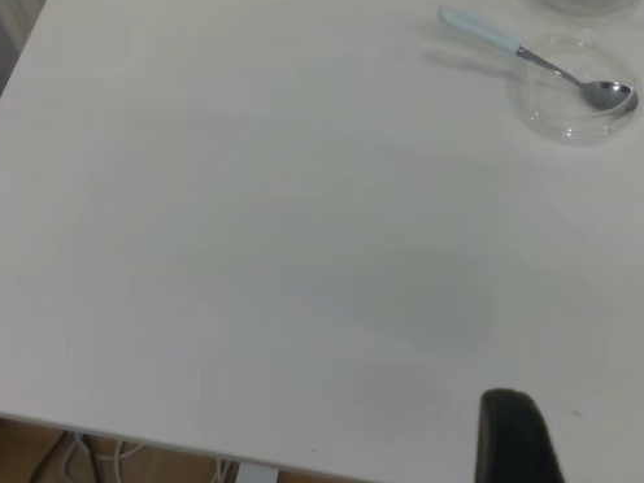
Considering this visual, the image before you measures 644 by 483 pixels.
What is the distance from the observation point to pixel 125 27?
602 mm

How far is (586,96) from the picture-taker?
553mm

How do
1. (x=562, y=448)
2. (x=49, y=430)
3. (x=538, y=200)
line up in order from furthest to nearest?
(x=49, y=430) > (x=538, y=200) > (x=562, y=448)

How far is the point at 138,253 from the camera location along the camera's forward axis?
51.6 cm

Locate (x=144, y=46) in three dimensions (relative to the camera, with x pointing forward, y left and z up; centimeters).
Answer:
(59.4, 12.8, 14.2)

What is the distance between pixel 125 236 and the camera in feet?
1.713

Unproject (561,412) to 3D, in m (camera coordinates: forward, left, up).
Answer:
(0.452, -0.138, -0.099)

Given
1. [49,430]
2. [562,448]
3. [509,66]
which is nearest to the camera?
[562,448]

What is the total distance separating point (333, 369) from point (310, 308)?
0.042 m

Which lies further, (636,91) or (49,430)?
(49,430)

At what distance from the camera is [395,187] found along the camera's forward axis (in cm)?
52.9

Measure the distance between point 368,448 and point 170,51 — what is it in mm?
322

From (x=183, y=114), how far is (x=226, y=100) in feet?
0.103

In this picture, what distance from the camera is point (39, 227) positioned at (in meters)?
0.529

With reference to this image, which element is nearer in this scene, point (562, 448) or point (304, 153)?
point (562, 448)

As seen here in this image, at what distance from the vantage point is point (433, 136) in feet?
1.793

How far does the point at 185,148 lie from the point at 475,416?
26.4 centimetres

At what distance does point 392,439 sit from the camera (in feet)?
1.478

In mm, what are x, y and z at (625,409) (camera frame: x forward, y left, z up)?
(451, -175, -97)

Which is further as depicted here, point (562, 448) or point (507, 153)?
point (507, 153)

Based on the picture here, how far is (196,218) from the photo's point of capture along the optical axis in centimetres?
52.6

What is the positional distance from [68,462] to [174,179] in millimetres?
826

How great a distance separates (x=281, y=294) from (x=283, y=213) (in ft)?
0.190
